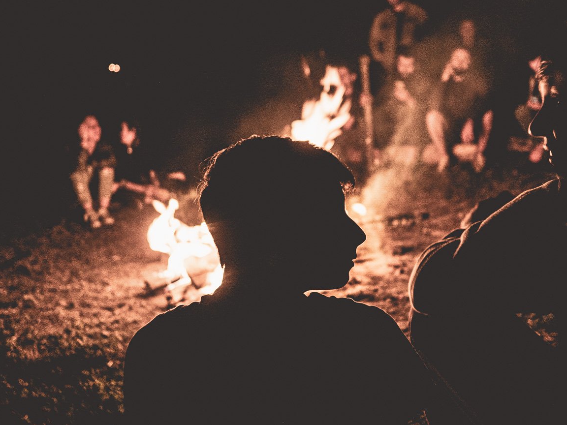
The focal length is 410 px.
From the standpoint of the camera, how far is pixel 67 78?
486 inches

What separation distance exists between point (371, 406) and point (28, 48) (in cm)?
1488

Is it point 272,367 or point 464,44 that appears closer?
point 272,367

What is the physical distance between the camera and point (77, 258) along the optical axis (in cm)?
754

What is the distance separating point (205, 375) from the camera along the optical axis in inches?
48.5

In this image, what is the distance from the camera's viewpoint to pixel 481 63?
11793 millimetres

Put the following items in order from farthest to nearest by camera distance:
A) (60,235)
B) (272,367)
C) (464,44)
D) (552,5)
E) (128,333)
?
(464,44) > (60,235) > (128,333) > (552,5) > (272,367)

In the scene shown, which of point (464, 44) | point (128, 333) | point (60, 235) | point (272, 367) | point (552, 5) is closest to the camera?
point (272, 367)

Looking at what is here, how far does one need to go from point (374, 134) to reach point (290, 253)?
1203 cm

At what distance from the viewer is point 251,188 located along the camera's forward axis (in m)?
1.25

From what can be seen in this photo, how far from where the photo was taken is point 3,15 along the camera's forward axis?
39.5 ft

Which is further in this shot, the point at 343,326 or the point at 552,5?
the point at 552,5

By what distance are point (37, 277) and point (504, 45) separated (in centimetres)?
1288

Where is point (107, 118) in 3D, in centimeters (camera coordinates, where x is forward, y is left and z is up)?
(1168, 505, 270)

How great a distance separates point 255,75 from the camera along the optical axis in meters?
12.8

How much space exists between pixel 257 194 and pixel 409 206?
813 centimetres

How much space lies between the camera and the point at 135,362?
4.20 ft

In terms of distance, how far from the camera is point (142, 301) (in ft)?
18.9

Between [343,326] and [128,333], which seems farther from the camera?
[128,333]

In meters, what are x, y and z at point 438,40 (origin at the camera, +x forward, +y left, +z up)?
(12.67, -4.83, 5.37)

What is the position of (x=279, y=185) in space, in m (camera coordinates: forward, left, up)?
(1.25, 0.01, 0.08)

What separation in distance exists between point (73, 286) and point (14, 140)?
8.93m

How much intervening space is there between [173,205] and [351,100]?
27.3 feet
